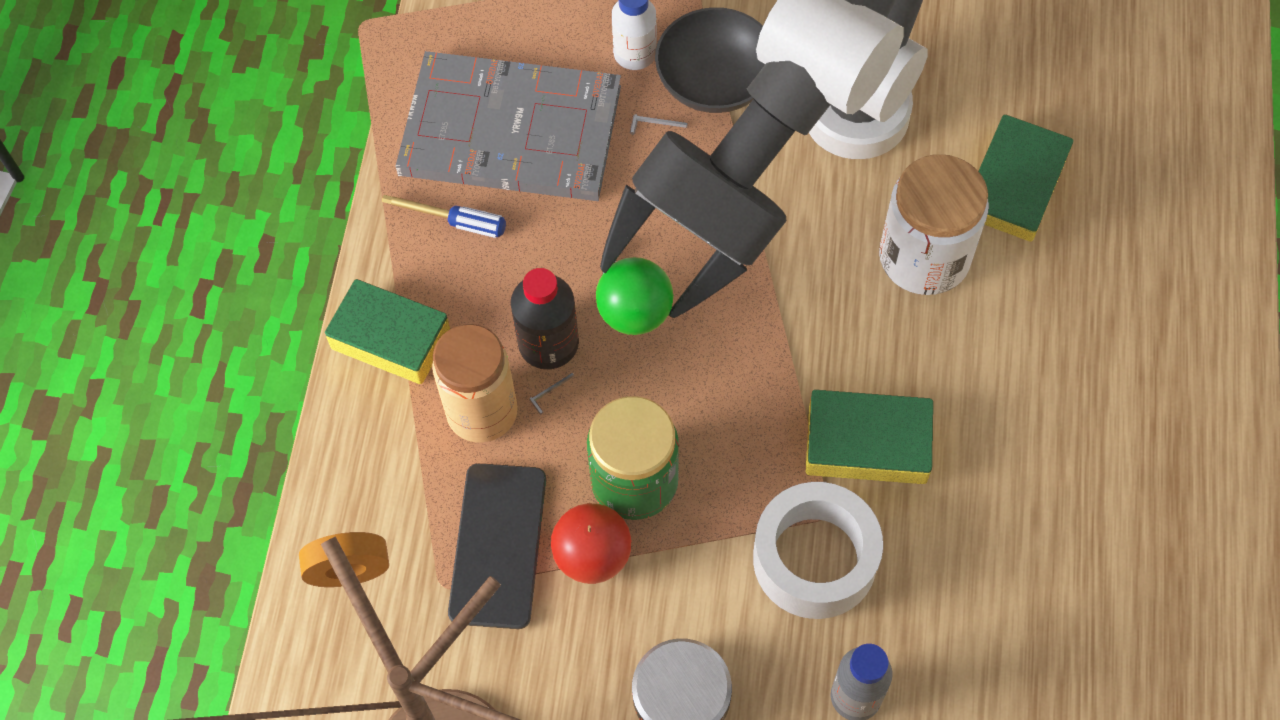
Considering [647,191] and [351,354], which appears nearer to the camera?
[647,191]

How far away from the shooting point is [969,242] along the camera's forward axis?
155.1 centimetres

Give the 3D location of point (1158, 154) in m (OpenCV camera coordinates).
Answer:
(0.519, -0.206, 1.696)

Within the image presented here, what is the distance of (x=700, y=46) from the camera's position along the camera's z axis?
1749mm

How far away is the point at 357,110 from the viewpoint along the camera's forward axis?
275.1 cm

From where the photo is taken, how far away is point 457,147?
1.688 meters

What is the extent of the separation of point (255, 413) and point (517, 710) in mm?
1177

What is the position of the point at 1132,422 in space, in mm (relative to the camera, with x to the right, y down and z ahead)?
(457, 58, 1572)

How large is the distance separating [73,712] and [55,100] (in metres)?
1.025

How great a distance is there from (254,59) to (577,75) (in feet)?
4.054

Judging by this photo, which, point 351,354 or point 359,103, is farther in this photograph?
point 359,103

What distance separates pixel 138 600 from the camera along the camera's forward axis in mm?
2400

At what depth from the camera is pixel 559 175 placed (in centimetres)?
167.2

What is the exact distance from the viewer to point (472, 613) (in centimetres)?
123.0

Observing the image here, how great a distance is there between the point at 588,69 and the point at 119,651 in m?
1.158

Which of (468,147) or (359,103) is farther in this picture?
(359,103)

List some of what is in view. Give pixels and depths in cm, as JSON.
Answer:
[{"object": "can", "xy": [681, 683], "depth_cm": 143.7}, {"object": "screwdriver", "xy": [457, 216], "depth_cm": 165.1}]

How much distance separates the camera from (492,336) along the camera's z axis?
1479 millimetres
